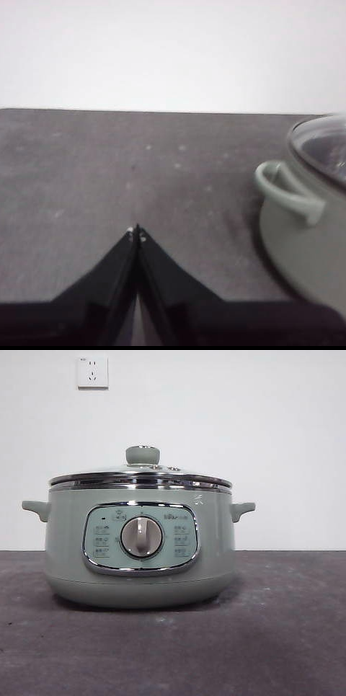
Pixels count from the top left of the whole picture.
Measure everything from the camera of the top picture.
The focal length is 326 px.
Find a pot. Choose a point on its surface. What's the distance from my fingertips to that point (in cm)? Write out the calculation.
Where the fingertips would meet: at (136, 239), depth ~ 13.3 cm
Pot: at (315, 246), depth ~ 27.8 cm
Ahead = object depth - fingertip depth = 27.8 - 13.3 = 14.5 cm
Right of the fingertips ~ 15.1 cm
Down from the fingertips ~ 3.5 cm
Distance = sqrt(ahead**2 + right**2 + down**2) = sqrt(14.5**2 + 15.1**2 + 3.5**2) = 21.2 cm
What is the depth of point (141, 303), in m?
0.117
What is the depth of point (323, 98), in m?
0.763
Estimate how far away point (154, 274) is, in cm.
9.2
